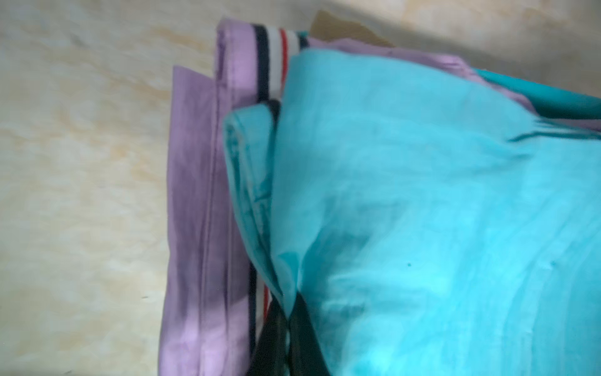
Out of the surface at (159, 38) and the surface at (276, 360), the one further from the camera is the surface at (159, 38).
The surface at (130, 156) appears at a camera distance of 19.7 cm.
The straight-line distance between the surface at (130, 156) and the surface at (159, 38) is 10.6 cm.
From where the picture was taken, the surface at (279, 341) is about 6.9 cm away.
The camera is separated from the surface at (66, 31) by 18.2 cm.
